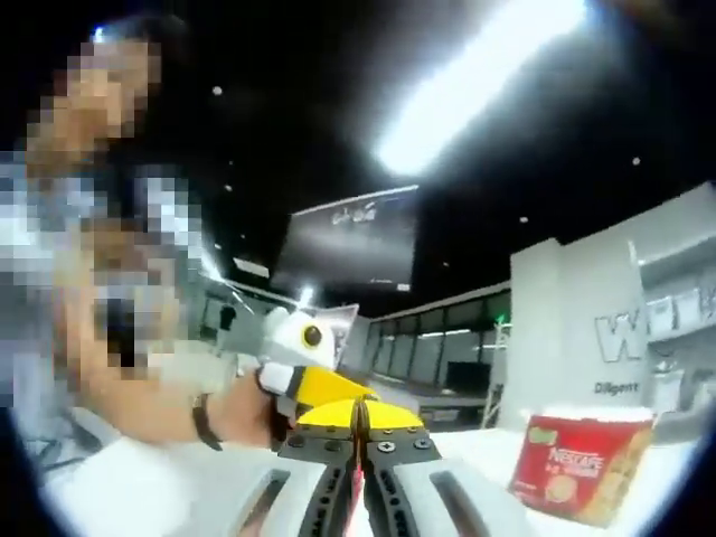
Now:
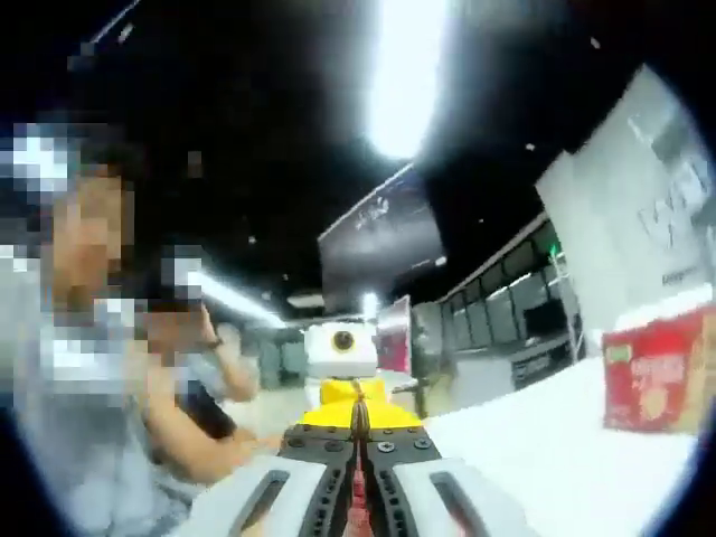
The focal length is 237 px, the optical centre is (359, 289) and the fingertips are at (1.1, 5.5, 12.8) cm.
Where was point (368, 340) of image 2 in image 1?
[331, 343]
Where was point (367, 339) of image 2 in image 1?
[330, 342]
